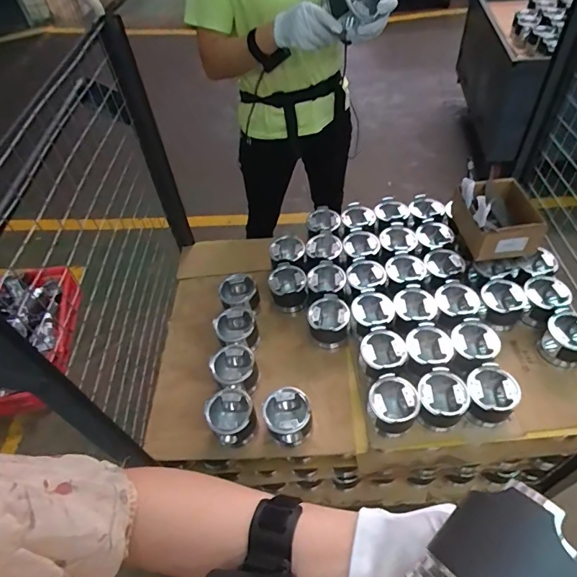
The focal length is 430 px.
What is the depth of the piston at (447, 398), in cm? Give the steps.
Opposite edges: (443, 368), (443, 430)
True size ≈ 12.8 cm
Size in the image = 430 - 368 = 62 px
Distance from the camera = focal length × true size / size in the image = 430 × 12.8 / 62 = 88.8 cm
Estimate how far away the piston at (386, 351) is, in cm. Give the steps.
Opposite edges: (377, 328), (377, 378)
True size ≈ 11.1 cm
Size in the image = 378 - 328 = 50 px
Distance from the camera = focal length × true size / size in the image = 430 × 11.1 / 50 = 95.5 cm
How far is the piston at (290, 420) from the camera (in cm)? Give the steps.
Opposite edges: (289, 386), (289, 447)
True size ≈ 12.8 cm
Size in the image = 447 - 386 = 61 px
Distance from the camera = focal length × true size / size in the image = 430 × 12.8 / 61 = 90.2 cm
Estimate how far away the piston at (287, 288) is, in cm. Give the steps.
Opposite edges: (287, 263), (287, 312)
True size ≈ 12.9 cm
Size in the image = 312 - 263 = 49 px
Distance from the camera = focal length × true size / size in the image = 430 × 12.9 / 49 = 113.2 cm
